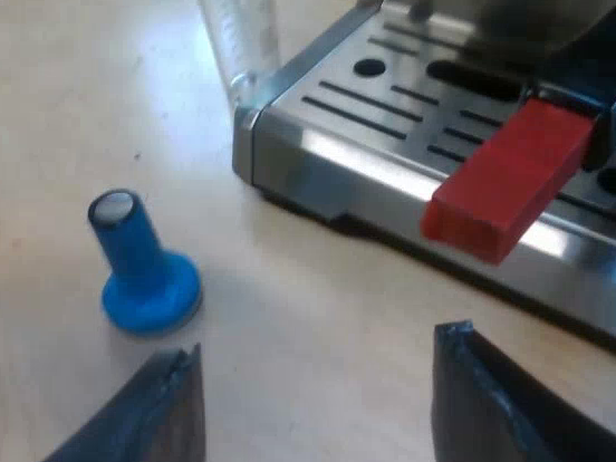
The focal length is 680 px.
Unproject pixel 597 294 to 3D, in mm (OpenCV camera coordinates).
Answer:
(120, 26, 285)

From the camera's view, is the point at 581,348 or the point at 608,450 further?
the point at 581,348

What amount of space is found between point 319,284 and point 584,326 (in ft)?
0.42

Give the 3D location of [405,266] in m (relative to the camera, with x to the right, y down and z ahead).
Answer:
(0.051, 0.019, 0.359)

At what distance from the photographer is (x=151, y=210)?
16.18 inches

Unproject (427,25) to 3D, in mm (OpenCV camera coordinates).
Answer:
(71, -121, 404)

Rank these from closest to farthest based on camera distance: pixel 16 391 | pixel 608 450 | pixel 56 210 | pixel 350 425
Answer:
pixel 608 450, pixel 350 425, pixel 16 391, pixel 56 210

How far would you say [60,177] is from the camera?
0.44 m

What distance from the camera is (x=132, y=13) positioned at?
1.877 feet

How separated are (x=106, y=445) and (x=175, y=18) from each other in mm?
523

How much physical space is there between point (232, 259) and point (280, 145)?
6.9cm

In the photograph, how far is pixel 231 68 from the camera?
45.0cm

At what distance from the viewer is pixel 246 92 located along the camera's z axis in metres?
0.46

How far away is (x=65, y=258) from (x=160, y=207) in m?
0.06

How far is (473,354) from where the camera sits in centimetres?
10.6

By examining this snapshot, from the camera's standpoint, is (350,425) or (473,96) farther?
(473,96)

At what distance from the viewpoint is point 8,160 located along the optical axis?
18.13 inches

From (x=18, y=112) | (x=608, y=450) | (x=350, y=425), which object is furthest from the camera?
(x=18, y=112)

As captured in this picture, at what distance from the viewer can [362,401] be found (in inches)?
12.19

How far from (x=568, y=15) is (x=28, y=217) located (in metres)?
0.33

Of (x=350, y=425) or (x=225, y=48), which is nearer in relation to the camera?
(x=350, y=425)

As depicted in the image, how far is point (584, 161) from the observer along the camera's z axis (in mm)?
189

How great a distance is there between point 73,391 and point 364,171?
0.18 metres
